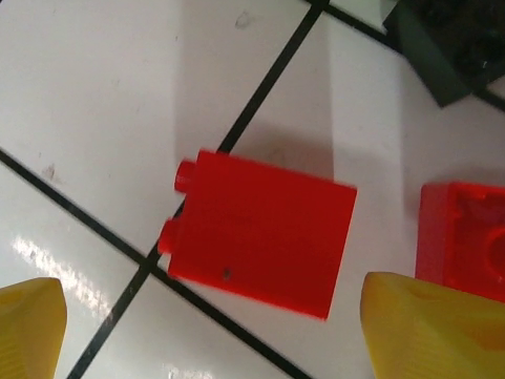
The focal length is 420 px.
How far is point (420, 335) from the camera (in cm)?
6.9
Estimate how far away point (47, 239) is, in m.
0.137
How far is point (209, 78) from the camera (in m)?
0.135
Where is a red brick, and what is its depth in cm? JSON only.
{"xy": [259, 230], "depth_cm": 10.8}
